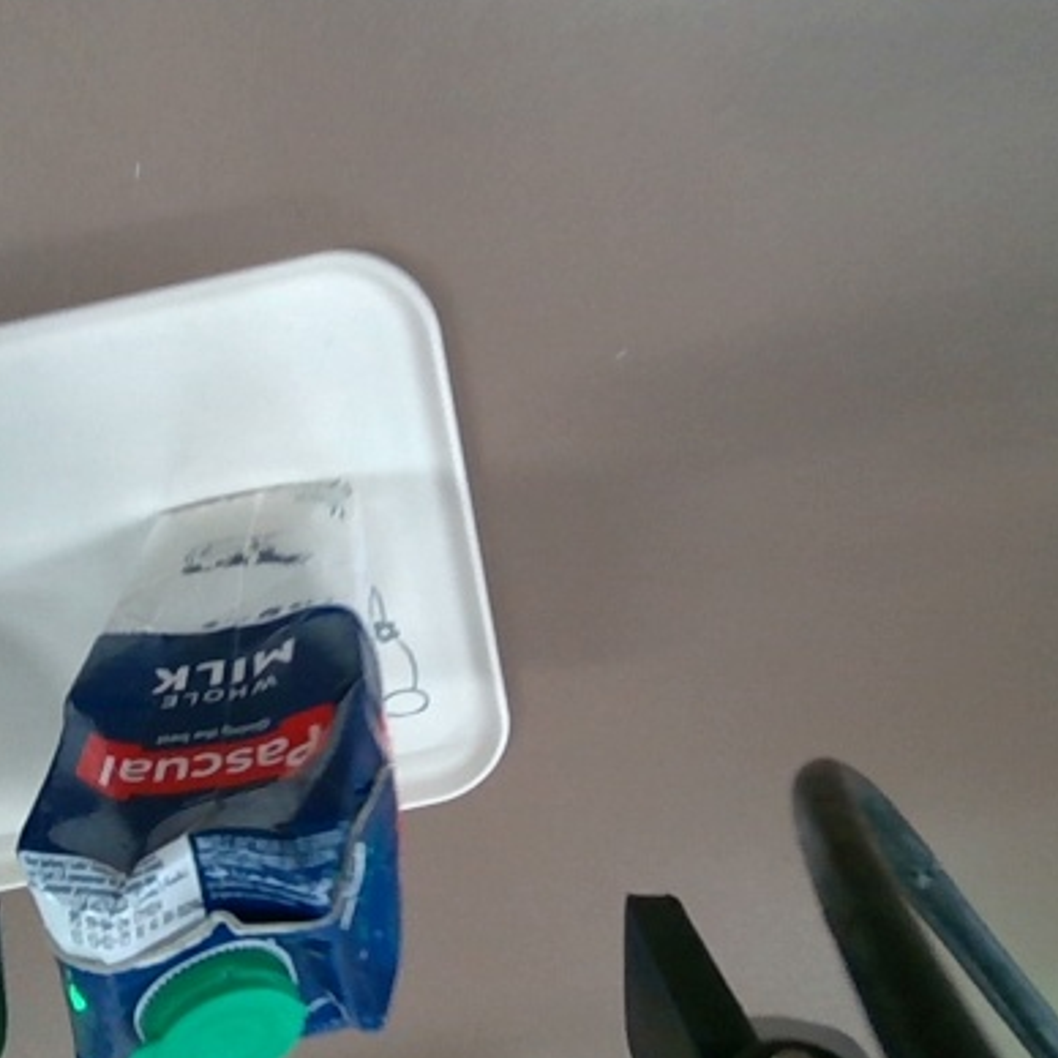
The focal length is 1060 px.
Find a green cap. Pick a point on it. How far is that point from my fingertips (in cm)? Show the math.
Where the fingertips would meet: at (313, 914), depth ≈ 16.4 cm
Green cap: at (222, 1023), depth ≈ 20.3 cm
Ahead = object depth − fingertip depth = 20.3 − 16.4 = 3.9 cm
Right of the fingertips ≈ -2.0 cm
Down from the fingertips ≈ 3.6 cm
Total distance = √(ahead² + right² + down²) = √(3.9² + (-2.0)² + 3.6²) = 5.7 cm
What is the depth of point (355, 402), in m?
0.370
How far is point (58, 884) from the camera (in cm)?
19.3
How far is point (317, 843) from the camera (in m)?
0.193
